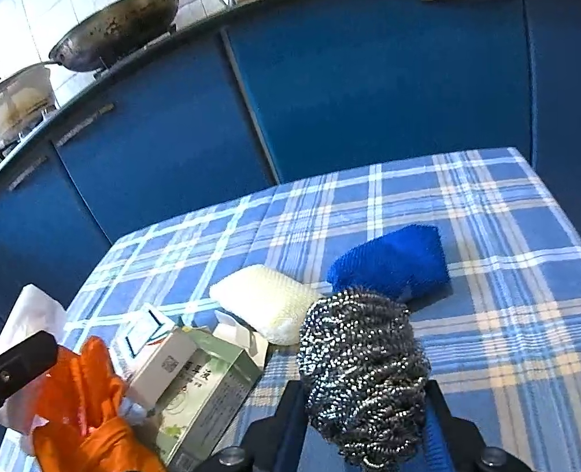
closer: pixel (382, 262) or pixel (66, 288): pixel (382, 262)
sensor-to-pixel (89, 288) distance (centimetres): 41.6
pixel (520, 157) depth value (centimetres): 30.2
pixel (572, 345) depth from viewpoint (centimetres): 13.6
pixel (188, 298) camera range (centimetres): 30.2
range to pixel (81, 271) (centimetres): 72.1
